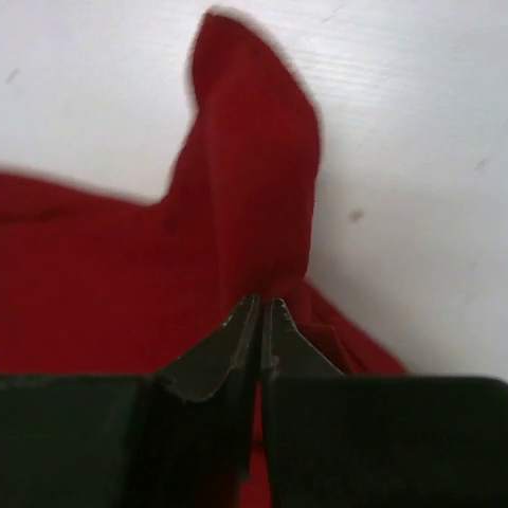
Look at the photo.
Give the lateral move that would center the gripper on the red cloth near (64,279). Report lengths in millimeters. 128 millimeters left
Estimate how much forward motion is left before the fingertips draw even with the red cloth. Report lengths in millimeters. ~70 millimeters
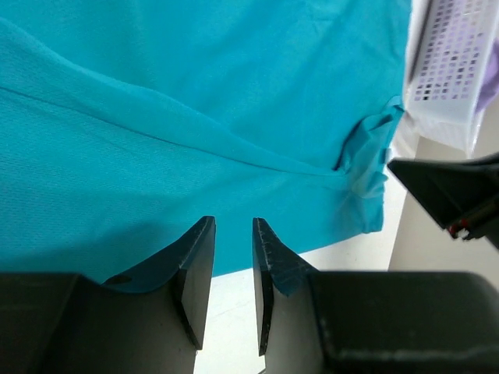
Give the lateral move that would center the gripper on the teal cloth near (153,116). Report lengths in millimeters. 39 millimeters left
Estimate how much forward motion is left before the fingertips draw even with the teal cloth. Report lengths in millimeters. ~41 millimeters
